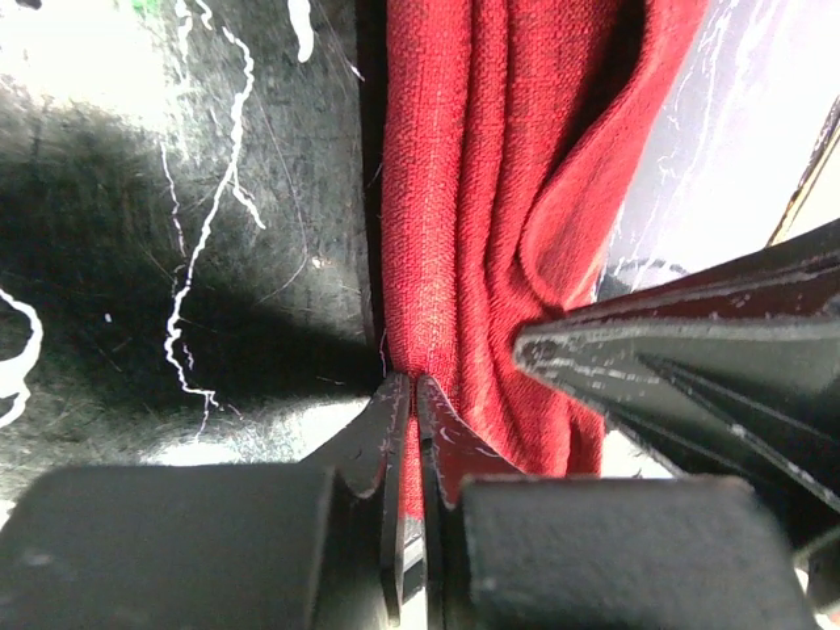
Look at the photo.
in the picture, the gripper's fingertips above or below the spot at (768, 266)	below
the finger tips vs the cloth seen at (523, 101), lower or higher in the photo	lower
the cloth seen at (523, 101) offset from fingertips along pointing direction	2.7 cm
